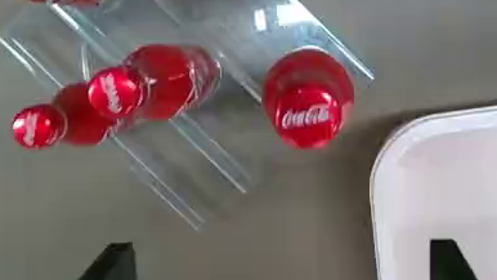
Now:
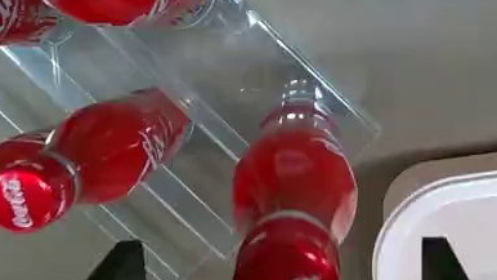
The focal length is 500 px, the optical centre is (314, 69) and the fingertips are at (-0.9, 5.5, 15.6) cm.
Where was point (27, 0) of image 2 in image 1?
out of view
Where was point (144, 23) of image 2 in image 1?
out of view
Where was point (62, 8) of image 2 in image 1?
out of view
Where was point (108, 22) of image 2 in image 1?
out of view
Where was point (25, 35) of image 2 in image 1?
out of view
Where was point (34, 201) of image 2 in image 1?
[123, 94]
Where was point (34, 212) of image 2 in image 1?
[123, 101]
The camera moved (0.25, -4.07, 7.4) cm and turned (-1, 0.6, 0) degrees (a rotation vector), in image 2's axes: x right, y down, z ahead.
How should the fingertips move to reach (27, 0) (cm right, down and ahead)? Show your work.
Same point in image 1: out of view, so can't triangulate
Depth by eye ≈ 29.4 cm
Right of the camera = (x - centre x) · depth / focal length = (27 - 314) · 29.4 / 500 = -16.9 cm
Down from the camera = (y - centre y) · depth / focal length = (0 - 69) · 29.4 / 500 = -4.1 cm
Offset = (right, down, depth) - fingertips = (-16.9, -4.1, 29.4) - (-0.9, 5.5, 15.6) = (-16.0, -9.6, 13.8) cm
Between the fingers? no
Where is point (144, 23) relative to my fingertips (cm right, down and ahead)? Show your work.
Same point in image 1: out of view, so can't triangulate
Depth by eye ≈ 21.3 cm
Right of the camera = (x - centre x) · depth / focal length = (144 - 314) · 21.3 / 500 = -7.2 cm
Down from the camera = (y - centre y) · depth / focal length = (23 - 69) · 21.3 / 500 = -2.0 cm
Offset = (right, down, depth) - fingertips = (-7.2, -2.0, 21.3) - (-0.9, 5.5, 15.6) = (-6.3, -7.5, 5.7) cm
Between the fingers? no
